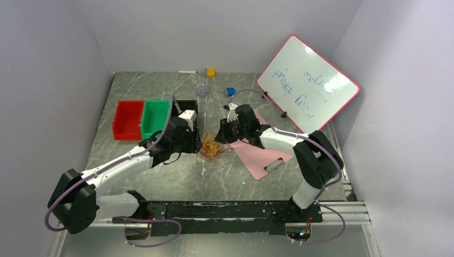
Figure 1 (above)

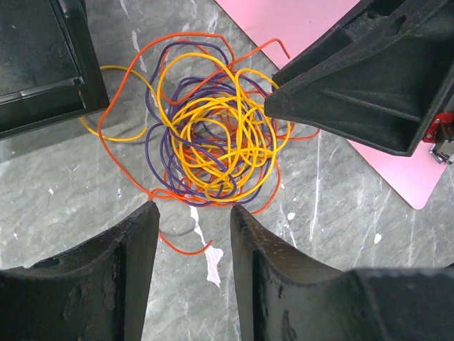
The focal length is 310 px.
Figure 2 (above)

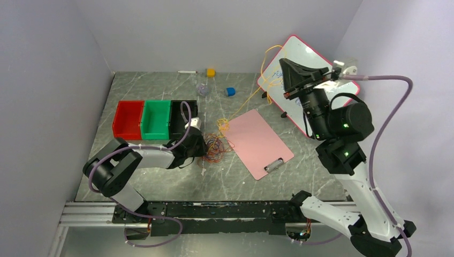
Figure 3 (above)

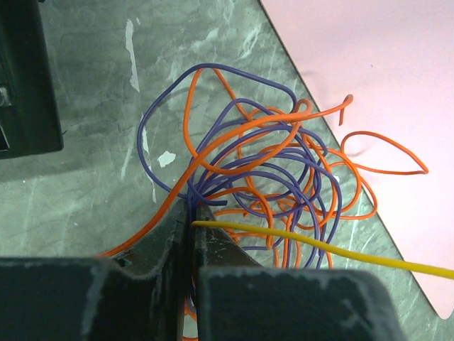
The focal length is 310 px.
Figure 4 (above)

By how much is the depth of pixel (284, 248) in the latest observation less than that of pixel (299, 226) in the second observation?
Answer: 0.111 meters.
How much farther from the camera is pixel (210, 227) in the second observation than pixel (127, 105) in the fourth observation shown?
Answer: 0.120 meters.
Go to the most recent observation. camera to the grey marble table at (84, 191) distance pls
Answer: 0.129 meters.
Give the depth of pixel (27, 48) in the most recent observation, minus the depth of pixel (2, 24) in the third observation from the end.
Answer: -0.125 meters.
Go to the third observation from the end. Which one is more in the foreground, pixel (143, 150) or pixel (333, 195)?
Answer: Pixel (143, 150).
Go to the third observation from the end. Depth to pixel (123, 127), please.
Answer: 0.225 meters.
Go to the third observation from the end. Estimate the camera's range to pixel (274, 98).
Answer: 0.174 meters.
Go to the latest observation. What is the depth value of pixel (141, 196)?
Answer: 0.141 meters.
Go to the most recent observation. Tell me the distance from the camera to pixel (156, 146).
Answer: 0.143 meters.
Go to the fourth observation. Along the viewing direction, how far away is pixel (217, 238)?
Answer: 0.097 meters.
